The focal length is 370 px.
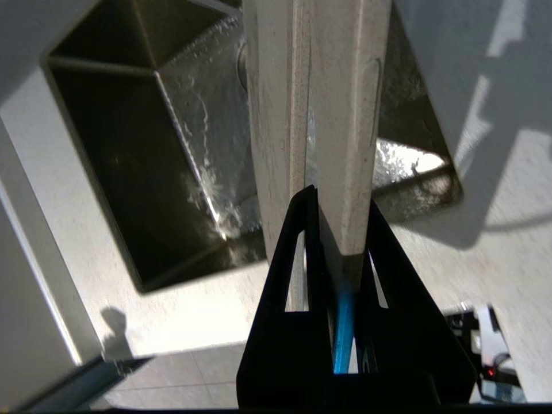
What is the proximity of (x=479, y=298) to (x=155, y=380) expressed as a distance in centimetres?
208.5

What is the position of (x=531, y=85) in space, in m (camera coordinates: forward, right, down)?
(0.304, 0.218, -0.104)

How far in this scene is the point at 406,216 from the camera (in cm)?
38.5

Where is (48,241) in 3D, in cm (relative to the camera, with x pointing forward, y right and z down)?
(71.5, -42.7, 6.4)

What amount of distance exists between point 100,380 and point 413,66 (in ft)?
2.526

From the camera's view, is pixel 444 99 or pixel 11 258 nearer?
pixel 444 99

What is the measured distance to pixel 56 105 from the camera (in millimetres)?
651

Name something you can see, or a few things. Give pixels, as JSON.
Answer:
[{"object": "cutting board", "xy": [329, 114]}]

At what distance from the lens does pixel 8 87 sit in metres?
0.710

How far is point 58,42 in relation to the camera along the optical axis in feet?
2.071

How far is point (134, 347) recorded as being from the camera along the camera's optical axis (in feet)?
2.198

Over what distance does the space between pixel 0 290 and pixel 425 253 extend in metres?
0.689

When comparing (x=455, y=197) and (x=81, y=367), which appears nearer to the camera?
(x=455, y=197)

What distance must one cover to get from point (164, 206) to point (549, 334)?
24.53 inches

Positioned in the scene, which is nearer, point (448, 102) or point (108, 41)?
point (448, 102)

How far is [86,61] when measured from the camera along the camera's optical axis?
2.251 ft

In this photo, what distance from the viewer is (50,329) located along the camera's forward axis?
0.685 metres

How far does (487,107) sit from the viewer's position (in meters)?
0.325
